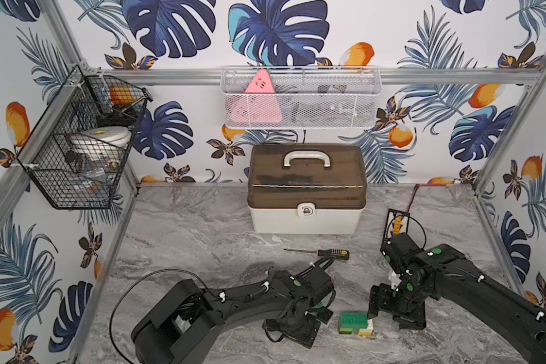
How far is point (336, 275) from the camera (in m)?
1.015
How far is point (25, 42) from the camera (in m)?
0.766
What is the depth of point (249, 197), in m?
0.997
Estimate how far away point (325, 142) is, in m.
1.133
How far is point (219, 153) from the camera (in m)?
1.179
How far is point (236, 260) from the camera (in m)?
1.050
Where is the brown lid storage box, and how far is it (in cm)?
(292, 189), 94.5 cm
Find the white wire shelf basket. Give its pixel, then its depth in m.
(304, 97), 0.954 m
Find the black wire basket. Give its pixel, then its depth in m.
(77, 156), 0.959 m
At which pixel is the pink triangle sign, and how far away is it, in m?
(259, 100), 0.946 m
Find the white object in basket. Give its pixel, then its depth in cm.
(109, 138), 81.7 cm
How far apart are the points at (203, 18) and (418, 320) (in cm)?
83.5
